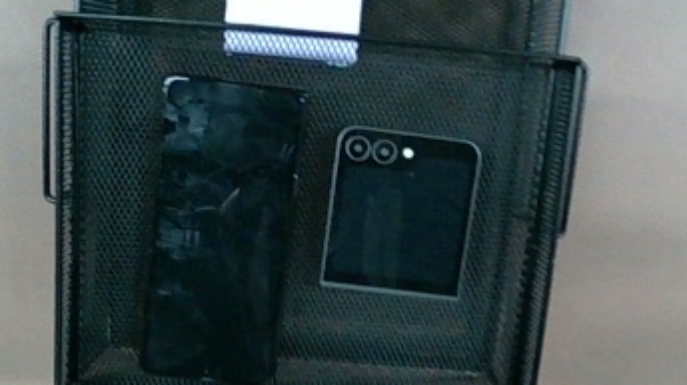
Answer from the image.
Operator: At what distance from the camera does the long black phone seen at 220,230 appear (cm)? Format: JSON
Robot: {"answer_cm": 39.1}
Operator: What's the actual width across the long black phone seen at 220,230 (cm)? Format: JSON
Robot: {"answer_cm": 6.7}
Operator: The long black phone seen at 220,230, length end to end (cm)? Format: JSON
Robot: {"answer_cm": 15.3}
